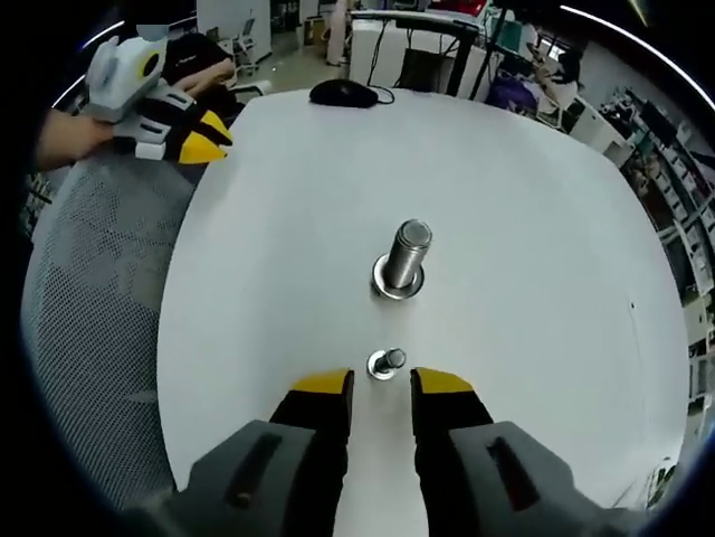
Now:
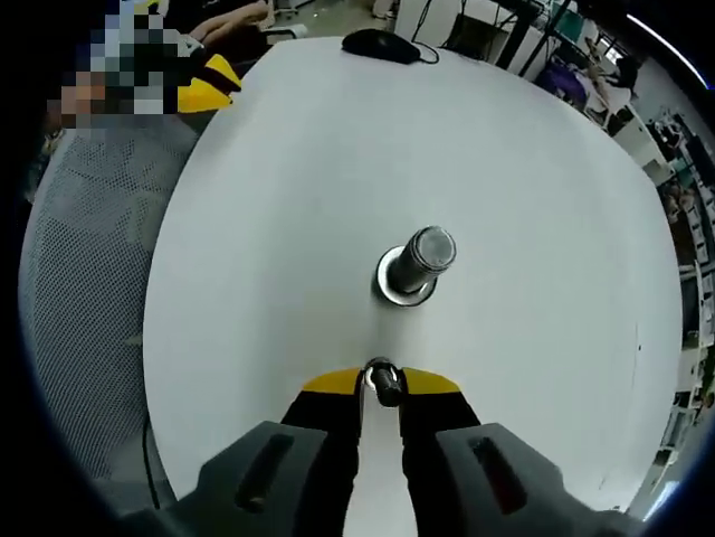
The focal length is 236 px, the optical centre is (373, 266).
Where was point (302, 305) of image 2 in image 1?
[314, 315]
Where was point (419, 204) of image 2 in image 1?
[397, 221]
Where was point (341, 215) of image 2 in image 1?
[335, 238]
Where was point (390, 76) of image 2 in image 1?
[355, 120]
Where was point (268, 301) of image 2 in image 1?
[284, 316]
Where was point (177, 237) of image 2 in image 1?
[188, 274]
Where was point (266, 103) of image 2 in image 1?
[253, 154]
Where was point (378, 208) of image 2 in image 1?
[364, 229]
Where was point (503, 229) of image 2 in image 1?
[470, 229]
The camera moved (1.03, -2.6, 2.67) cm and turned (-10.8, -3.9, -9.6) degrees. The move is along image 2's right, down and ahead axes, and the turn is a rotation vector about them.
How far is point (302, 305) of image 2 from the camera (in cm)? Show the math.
Match in image 1: (314, 315)
Lens distortion: small
With the camera's turn undone = (314, 315) rotated by (10.8, 3.9, 9.6) degrees = (328, 261)
Disparity in y = 261 − 305 = -44 px
Pixels from centre = 261 − 266 = -5 px
Depth = (focal length × move down − pixels from centre × move ahead) ÷ disparity = (236 × (-2.6) − (-5) × 2.67) ÷ (-44) = (-613.6 − (-13.35)) ÷ (-44) = -600.25 ÷ (-44) = 13.6 cm
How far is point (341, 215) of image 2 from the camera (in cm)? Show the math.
Match in image 1: (335, 238)
Lens distortion: small
With the camera's turn undone = (335, 238) rotated by (10.8, 3.9, 9.6) degrees = (359, 187)
Disparity in y = 187 − 215 = -28 px
Pixels from centre = 187 − 266 = -79 px
Depth = (focal length × move down − pixels from centre × move ahead) ÷ disparity = (236 × (-2.6) − (-79) × 2.67) ÷ (-28) = (-613.6 − (-210.93)) ÷ (-28) = -402.67 ÷ (-28) = 14.4 cm
